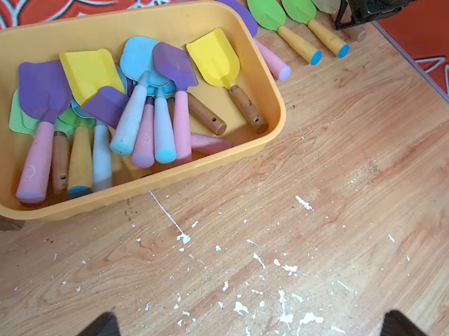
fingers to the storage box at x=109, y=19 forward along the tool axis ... 0.37 meters
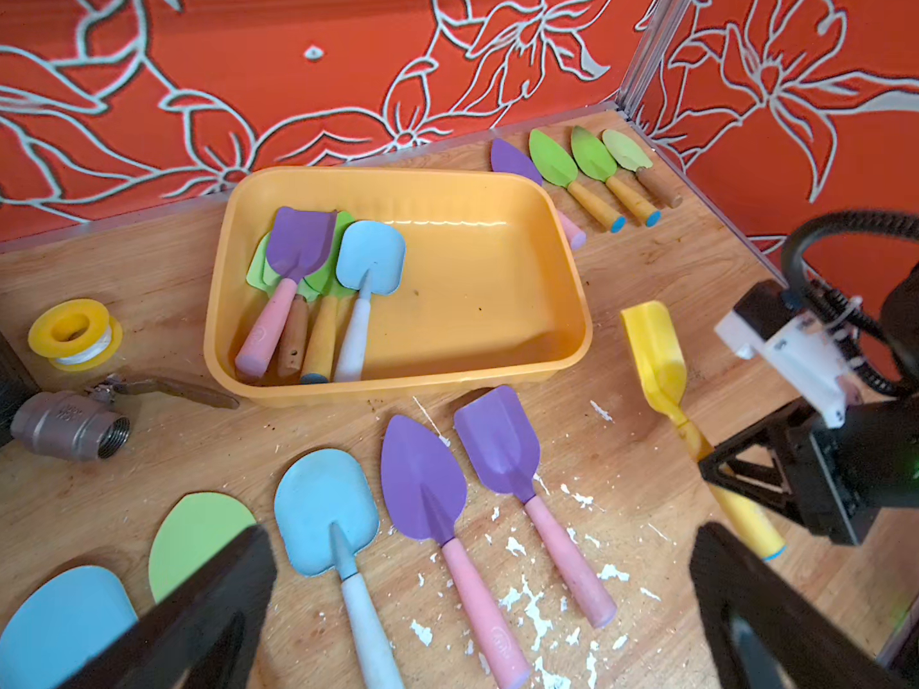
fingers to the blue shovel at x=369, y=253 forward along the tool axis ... 0.40 meters
